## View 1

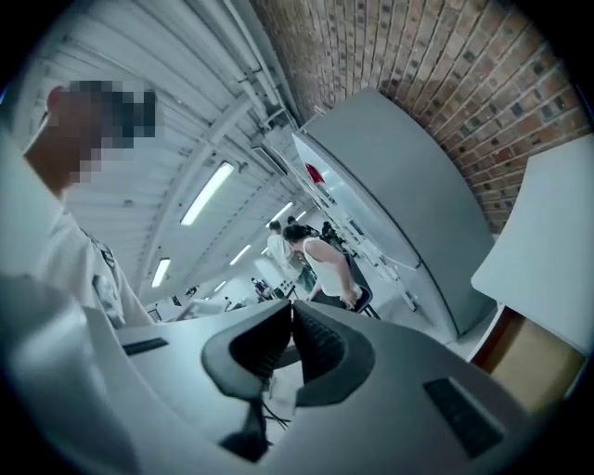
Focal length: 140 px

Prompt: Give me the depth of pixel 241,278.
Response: 384 centimeters.

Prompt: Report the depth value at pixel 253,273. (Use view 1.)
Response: 381 centimeters.

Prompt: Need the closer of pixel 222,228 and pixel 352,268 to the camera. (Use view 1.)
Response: Pixel 352,268.

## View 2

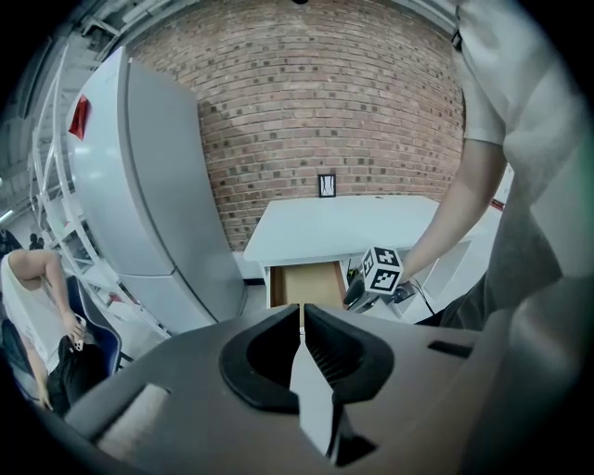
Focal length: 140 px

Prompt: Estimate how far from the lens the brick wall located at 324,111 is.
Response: 67 centimeters.

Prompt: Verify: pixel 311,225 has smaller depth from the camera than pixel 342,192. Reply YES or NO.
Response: YES.

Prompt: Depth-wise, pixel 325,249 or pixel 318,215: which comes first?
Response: Pixel 325,249.

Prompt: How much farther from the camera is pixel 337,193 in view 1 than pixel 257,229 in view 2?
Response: 27 centimeters.

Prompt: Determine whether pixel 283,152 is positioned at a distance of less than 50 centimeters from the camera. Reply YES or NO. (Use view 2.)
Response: NO.

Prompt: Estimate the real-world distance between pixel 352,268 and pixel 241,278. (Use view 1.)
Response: 362 centimeters.

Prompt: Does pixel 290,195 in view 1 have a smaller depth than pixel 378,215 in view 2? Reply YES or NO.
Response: NO.

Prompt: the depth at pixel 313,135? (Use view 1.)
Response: 60 centimeters.

